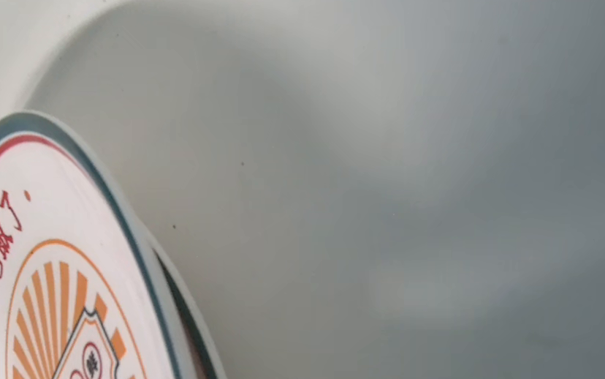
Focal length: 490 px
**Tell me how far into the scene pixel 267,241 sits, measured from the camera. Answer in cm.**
10.8

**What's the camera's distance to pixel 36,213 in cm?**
13.3

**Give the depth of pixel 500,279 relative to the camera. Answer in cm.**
8.5

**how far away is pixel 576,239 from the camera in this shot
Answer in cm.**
8.1

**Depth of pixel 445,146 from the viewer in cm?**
9.0

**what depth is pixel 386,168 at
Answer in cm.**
9.4

